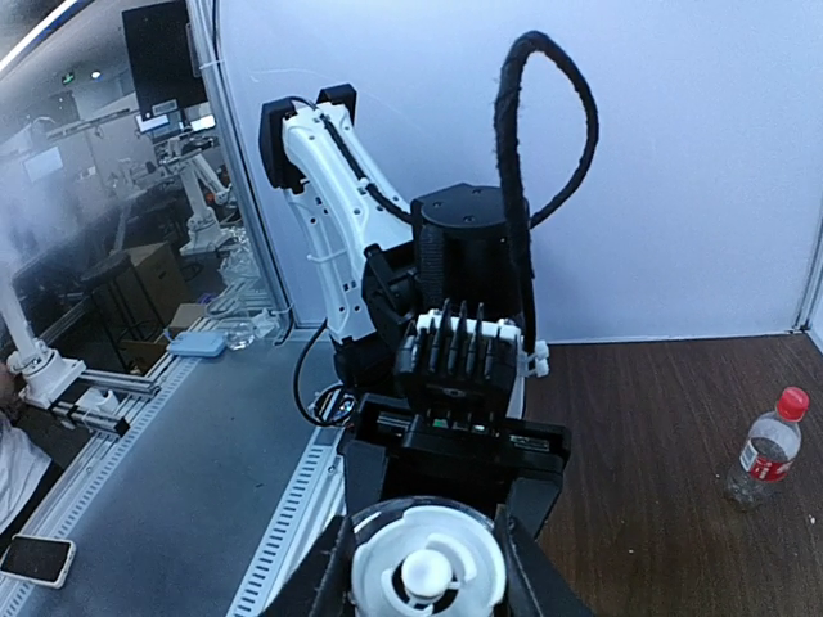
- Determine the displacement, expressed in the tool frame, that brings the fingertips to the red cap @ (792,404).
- Using the gripper's own axes, the move from the fingertips to the red cap @ (792,404) is 34.7 cm to the right, 11.5 cm down and 17.1 cm forward.
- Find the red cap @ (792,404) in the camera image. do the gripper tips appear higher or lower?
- The gripper tips are lower in the camera image.
